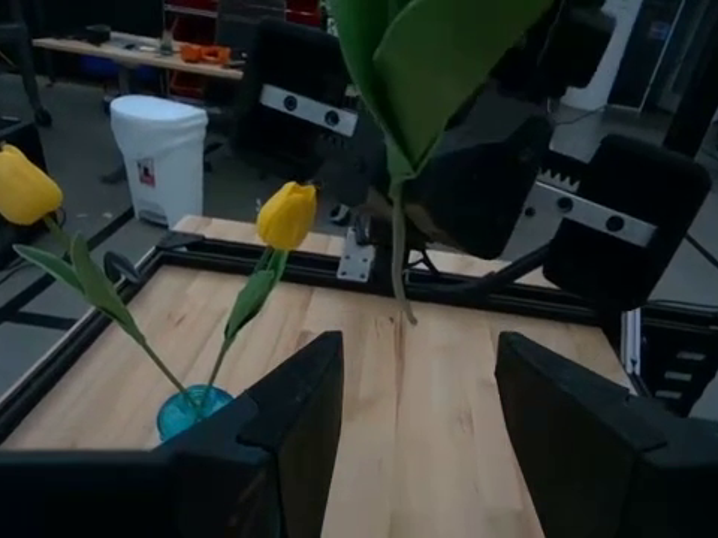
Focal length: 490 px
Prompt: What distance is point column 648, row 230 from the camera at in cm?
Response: roughly 17.8 cm

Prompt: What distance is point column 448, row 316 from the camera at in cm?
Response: roughly 75.6 cm

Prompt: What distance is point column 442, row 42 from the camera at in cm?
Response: roughly 7.5 cm

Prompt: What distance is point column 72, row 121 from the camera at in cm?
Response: roughly 381.3 cm

